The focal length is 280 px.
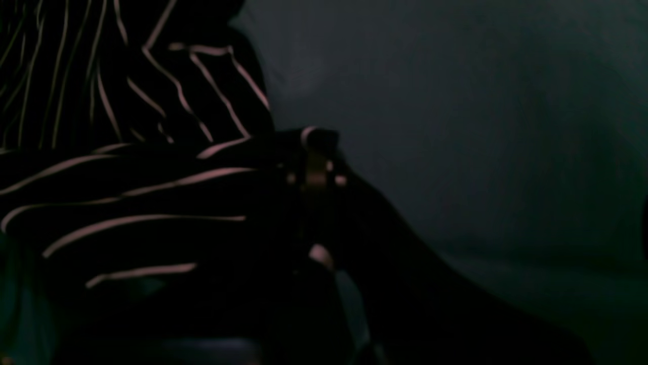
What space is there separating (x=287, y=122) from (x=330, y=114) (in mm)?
32

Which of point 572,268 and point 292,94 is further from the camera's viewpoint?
point 292,94

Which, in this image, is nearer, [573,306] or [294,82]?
[573,306]

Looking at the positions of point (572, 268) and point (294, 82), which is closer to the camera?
point (572, 268)

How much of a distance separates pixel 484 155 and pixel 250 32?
19.9 centimetres

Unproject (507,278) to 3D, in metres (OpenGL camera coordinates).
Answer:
(0.102, -0.054, -0.155)

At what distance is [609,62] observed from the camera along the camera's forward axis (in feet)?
0.56

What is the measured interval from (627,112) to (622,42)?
4.9 centimetres

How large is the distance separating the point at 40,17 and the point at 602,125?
50.8cm

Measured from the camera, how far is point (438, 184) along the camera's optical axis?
17.4cm

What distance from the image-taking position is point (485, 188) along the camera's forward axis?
16.9 centimetres

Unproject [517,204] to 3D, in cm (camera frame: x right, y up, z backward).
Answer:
(11.4, -1.2, -16.4)

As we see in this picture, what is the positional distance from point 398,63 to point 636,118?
0.15 meters

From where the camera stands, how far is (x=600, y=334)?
5.59 inches

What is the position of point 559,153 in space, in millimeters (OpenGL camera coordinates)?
(141, 17, -165)

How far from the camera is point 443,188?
0.17m

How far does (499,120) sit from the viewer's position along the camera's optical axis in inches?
6.95

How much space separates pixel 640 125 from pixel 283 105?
0.22 metres

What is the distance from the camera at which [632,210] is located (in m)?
0.15

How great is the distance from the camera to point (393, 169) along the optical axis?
0.596 ft

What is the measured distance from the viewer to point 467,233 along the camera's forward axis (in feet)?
0.54
